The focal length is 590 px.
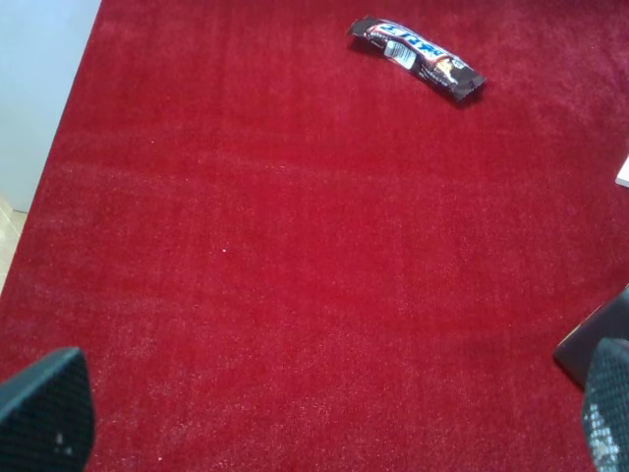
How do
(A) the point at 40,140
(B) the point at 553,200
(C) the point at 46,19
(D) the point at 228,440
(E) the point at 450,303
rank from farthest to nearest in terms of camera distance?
(A) the point at 40,140, (C) the point at 46,19, (B) the point at 553,200, (E) the point at 450,303, (D) the point at 228,440

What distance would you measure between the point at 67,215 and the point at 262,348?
0.15m

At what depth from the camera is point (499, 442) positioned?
335 millimetres

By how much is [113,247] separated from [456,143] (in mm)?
244

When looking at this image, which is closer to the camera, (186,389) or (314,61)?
(186,389)

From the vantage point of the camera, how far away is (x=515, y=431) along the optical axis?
0.34 metres

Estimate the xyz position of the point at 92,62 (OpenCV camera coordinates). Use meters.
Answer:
(-0.166, -0.130, 0.441)

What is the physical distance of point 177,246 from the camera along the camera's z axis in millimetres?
374

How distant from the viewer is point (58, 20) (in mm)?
638

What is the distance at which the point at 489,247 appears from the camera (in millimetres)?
392

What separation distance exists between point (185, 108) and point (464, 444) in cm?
28.7

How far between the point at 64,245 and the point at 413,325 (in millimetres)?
219

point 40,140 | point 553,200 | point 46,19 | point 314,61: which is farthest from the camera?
point 40,140

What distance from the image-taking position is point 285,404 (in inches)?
13.15

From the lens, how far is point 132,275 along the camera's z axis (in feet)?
1.19

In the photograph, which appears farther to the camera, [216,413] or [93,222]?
[93,222]

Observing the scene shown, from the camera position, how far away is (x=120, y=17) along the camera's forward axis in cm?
46.5

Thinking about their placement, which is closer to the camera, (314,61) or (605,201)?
(605,201)

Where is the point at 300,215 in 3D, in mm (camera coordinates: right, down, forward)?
(-13, -16, 391)

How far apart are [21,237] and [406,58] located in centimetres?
29.1

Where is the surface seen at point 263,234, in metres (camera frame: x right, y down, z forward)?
(-0.036, -0.003, 0.383)

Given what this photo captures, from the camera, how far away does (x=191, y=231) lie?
1.247ft
